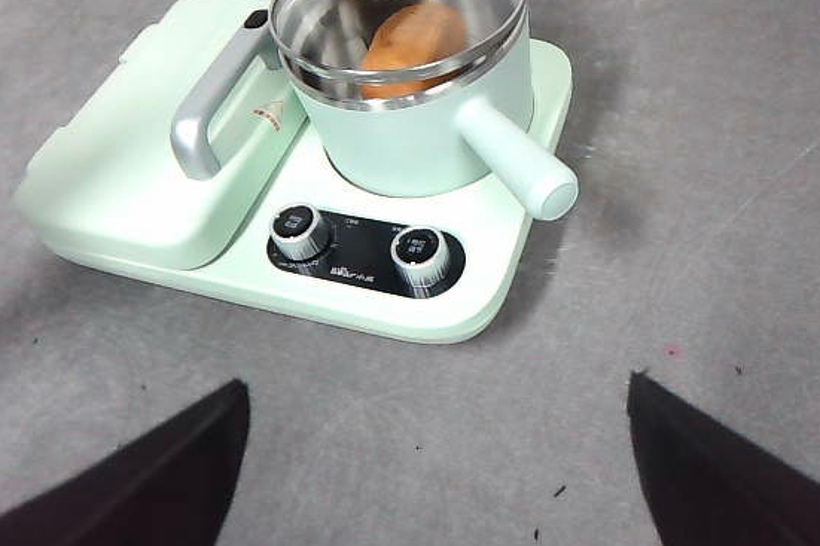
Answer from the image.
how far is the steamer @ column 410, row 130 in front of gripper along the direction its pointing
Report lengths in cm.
27.9

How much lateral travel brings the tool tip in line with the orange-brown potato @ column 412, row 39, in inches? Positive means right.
-0.6

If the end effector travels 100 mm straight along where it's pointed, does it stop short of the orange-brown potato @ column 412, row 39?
yes

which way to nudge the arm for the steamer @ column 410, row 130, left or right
left

